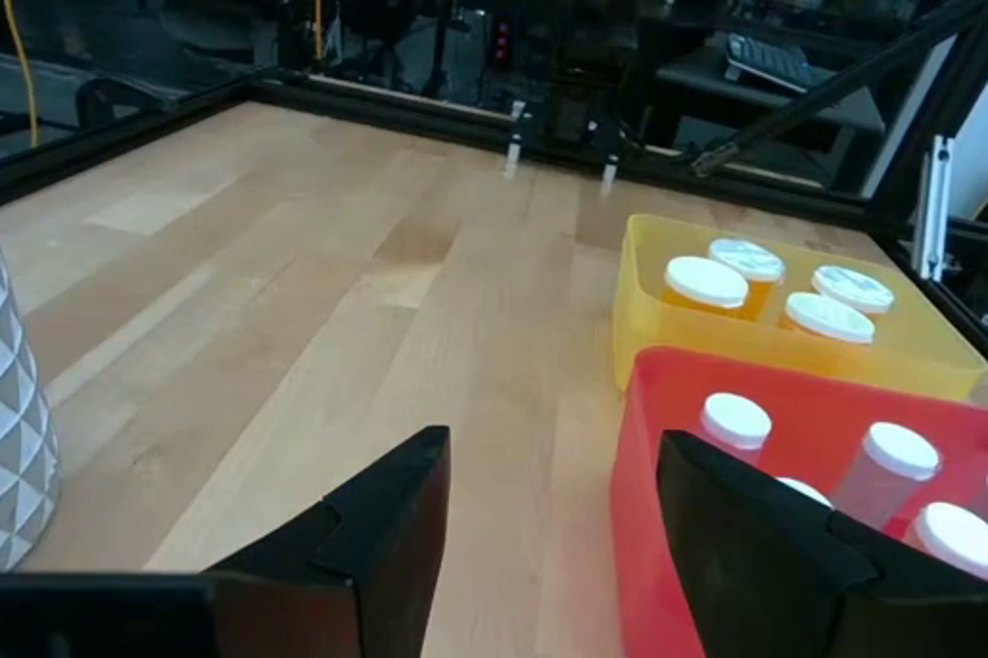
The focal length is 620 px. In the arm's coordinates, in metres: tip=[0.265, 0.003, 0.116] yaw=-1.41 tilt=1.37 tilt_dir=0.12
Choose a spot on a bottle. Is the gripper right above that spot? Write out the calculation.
Bottle: at (893, 467)
Where the gripper would land: below the image
Gap right in the image ≈ 0.159 m
Gap up in the image ≈ 0.100 m
Image right, in the arm's axes = (cos(yaw), sin(yaw)) = (cos(-1.41), sin(-1.41)) = (0.160, -0.987)
Image up, in the arm's axes = (-sin(yaw), cos(yaw)) = (0.987, 0.160)
Move = gap right × image right + gap up × image up = 0.159 × (0.160, -0.987) + 0.100 × (0.987, 0.160) = (0.124, -0.141) m
New position = tip + move = (0.265, 0.003) + (0.124, -0.141) = (0.389, -0.138) m
Length of the move = √(0.124² + (-0.141)²) = 0.188 m
Lined up (within 0.02 m)? 0.188 ≥ 0.02, so no
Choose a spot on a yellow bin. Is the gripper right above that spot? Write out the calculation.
Yellow bin: at (919, 361)
Where the gripper would land: below the image
Gap right in the image ≈ 0.212 m
Gap up in the image ≈ 0.175 m
Image right, in the arm's axes = (cos(yaw), sin(yaw)) = (cos(-1.41), sin(-1.41)) = (0.160, -0.987)
Image up, in the arm's axes = (-sin(yaw), cos(yaw)) = (0.987, 0.160)
Move = gap right × image right + gap up × image up = 0.212 × (0.160, -0.987) + 0.175 × (0.987, 0.160) = (0.207, -0.181) m
New position = tip + move = (0.265, 0.003) + (0.207, -0.181) = (0.472, -0.178) m
Length of the move = √(0.207² + (-0.181)²) = 0.275 m
Lined up (within 0.02 m)? 0.275 ≥ 0.02, so no
